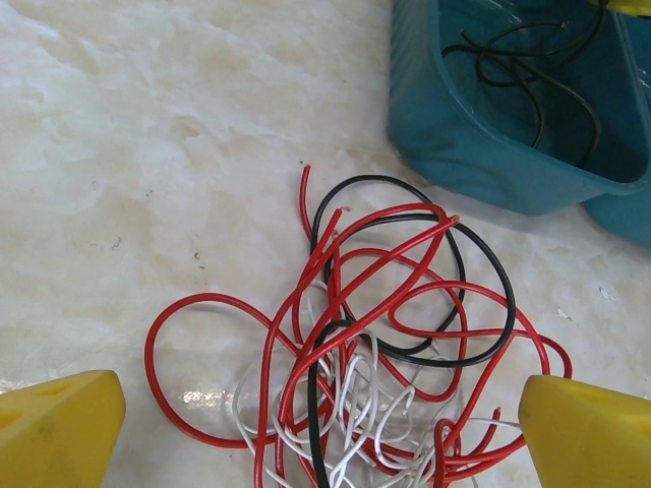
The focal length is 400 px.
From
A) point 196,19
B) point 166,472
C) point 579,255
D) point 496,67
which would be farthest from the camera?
point 496,67

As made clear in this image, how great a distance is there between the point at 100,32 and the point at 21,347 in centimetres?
15.9

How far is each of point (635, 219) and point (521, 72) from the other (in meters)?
0.15

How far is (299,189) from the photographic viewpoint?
21.6cm

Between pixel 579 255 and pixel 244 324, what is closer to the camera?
pixel 244 324

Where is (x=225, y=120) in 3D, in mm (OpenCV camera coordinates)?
(-50, -68, 214)

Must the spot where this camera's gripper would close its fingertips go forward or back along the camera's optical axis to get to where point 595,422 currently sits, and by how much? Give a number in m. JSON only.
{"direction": "back", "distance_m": 0.023}

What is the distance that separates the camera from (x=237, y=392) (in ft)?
0.55

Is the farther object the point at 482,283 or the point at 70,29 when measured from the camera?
the point at 482,283

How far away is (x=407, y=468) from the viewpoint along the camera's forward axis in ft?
0.56

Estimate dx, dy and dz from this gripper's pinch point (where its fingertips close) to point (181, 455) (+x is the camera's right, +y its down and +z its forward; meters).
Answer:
(-0.054, 0.047, 0.061)

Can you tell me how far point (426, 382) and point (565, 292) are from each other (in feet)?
0.44

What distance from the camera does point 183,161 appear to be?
0.20m

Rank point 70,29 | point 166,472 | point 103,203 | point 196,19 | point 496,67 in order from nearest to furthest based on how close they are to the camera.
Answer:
point 166,472, point 103,203, point 70,29, point 196,19, point 496,67

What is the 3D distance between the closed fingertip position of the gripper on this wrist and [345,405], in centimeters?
9.7

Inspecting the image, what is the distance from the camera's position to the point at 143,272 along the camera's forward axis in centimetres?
17.3

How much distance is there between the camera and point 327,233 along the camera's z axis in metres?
0.20

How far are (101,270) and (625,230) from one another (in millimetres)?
342

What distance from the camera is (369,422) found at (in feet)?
0.58

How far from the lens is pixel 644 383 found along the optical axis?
26.6cm

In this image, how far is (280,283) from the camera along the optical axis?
0.19 metres

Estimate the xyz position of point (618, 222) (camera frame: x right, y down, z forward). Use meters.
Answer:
(0.219, -0.018, 0.288)

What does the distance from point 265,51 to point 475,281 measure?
0.619ft

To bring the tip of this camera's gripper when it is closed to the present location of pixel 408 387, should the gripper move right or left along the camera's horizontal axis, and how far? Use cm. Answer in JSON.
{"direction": "right", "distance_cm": 3.7}

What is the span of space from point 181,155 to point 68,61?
70 mm

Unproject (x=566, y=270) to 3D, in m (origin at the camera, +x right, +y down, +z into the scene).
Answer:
(0.172, 0.016, 0.276)

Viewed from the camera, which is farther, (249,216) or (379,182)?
(379,182)
